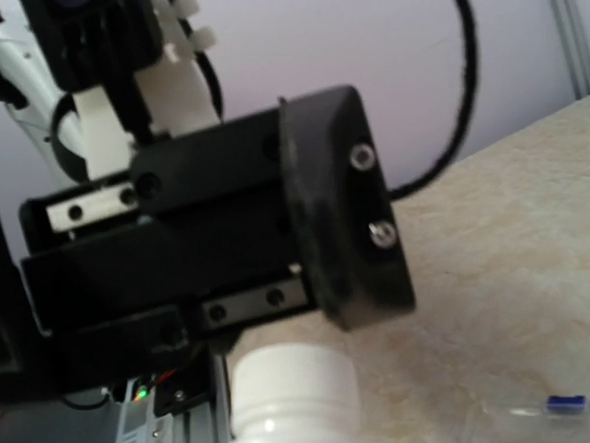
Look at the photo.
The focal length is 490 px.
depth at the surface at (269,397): 3.3 in
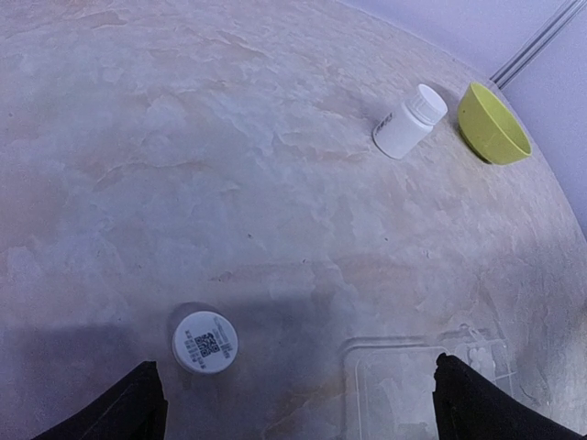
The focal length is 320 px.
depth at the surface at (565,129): 21.5 in
